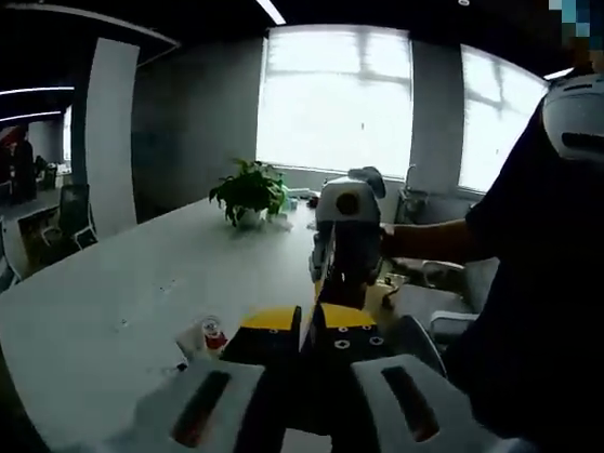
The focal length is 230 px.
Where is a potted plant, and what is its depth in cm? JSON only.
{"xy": [250, 192], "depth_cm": 110.8}
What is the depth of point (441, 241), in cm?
32.8
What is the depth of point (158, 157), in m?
3.004
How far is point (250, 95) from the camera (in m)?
2.499
